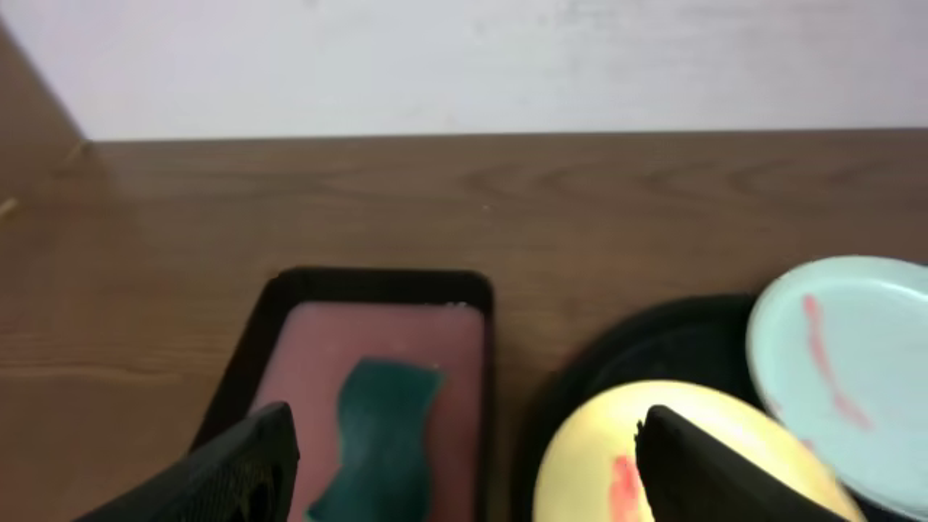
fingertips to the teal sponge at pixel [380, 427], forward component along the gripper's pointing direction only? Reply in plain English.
15.6 centimetres from the fingertips.

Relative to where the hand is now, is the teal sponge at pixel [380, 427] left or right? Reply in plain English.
Easy: left.

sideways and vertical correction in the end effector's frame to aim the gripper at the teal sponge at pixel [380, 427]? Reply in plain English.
The gripper should go 5.6 centimetres left and 15.9 centimetres down.

